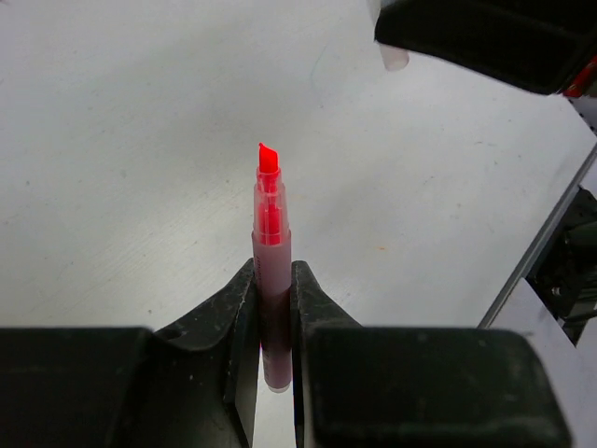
Input: How much distance separates the camera from the spot at (x=443, y=119)?
Output: 465 mm
Input: What's the additional depth of the spot at (x=343, y=102) compared with the pink marker at (x=270, y=219)?
Output: 320 mm
Input: Please tell me the depth of the spot at (x=176, y=135) as seen from the camera.
Output: 334 mm
Input: Which is farther from the spot the photo was taken from, the spot at (x=167, y=219) or the spot at (x=491, y=200)?
Output: The spot at (x=491, y=200)
Input: Depth reading at the spot at (x=30, y=190)?
Output: 281 mm
Input: Quick one: depth of the spot at (x=242, y=243)?
Output: 332 mm
Input: Can you estimate how far the pink marker at (x=270, y=219) is from the spot at (x=491, y=200)?
Output: 450 mm
Input: In three-dimensional space, how far apart are the spot at (x=443, y=119) and the spot at (x=30, y=190)?
Output: 451 mm
